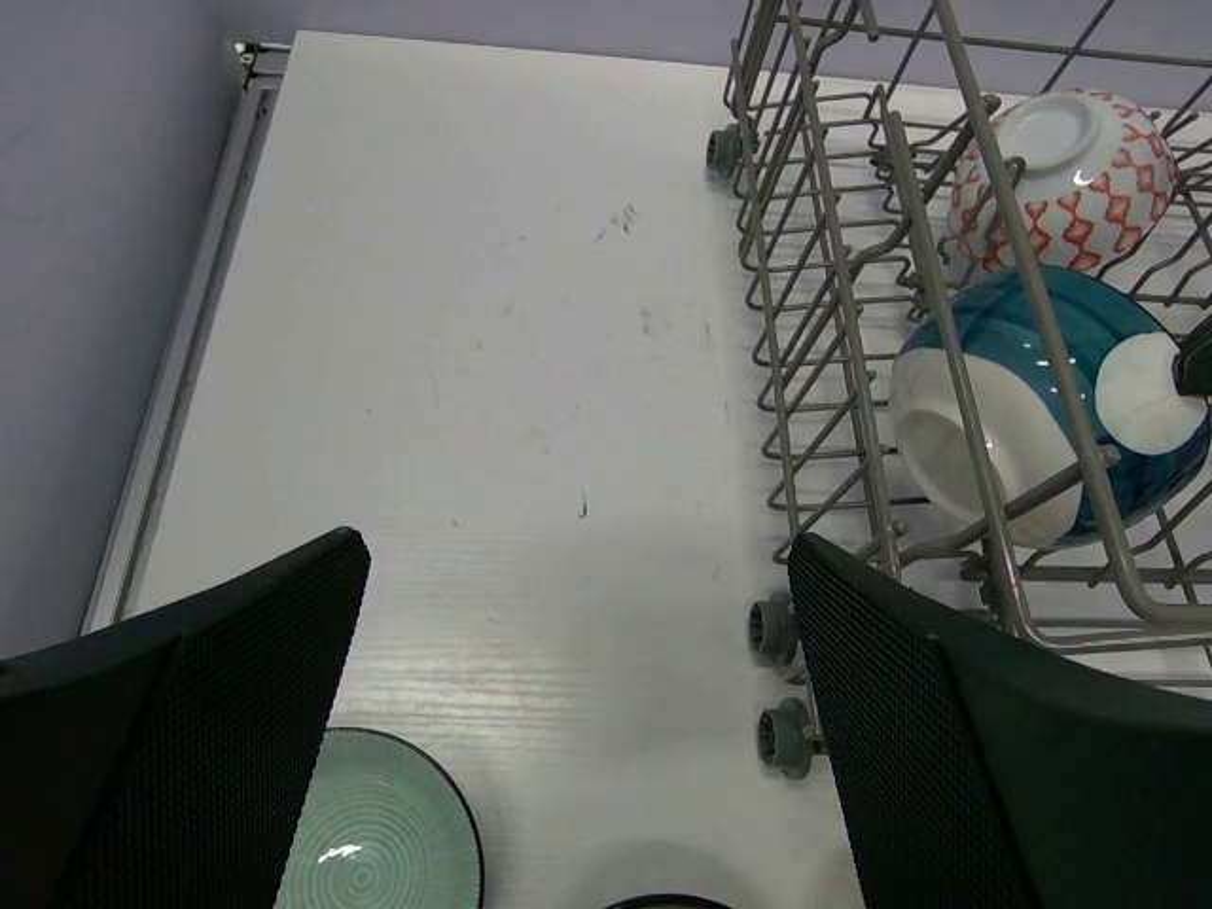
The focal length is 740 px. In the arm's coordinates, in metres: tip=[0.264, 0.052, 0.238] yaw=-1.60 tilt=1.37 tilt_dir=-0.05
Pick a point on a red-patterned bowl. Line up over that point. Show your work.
Red-patterned bowl: at (1095, 184)
Spot straight below the gripper: (543, 726)
Error right in the picture ≈ 0.279 m
Error up in the picture ≈ 0.264 m
Picture right, in the arm's axes = (cos(yaw), sin(yaw)) = (cos(-1.60), sin(-1.60)) = (-0.029, -1.000)
Picture up, in the arm's axes = (-sin(yaw), cos(yaw)) = (1.000, -0.029)
Move = error right · picture right + error up · picture up = 0.279 · (-0.029, -1.000) + 0.264 · (1.000, -0.029) = (0.256, -0.287) m
New position = tip + move = (0.264, 0.052) + (0.256, -0.287) = (0.520, -0.235) m
Distance to move = √(0.256² + (-0.287)²) = 0.385 m
Lined up already (within 0.02 m)? 0.385 ≥ 0.02, so no
